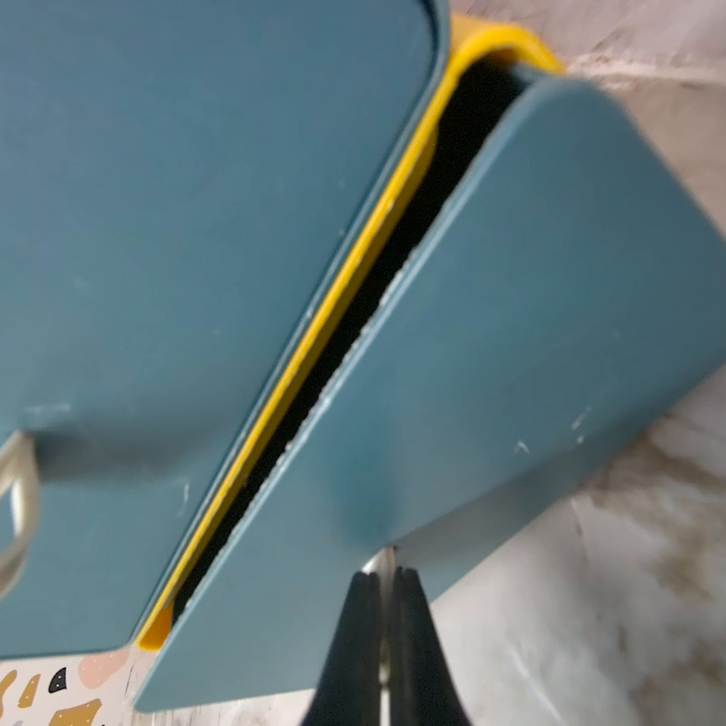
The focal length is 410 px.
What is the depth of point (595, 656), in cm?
9.0
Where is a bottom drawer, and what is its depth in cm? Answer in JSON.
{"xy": [505, 345], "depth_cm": 6.5}
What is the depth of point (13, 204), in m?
0.046
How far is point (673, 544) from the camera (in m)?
0.084
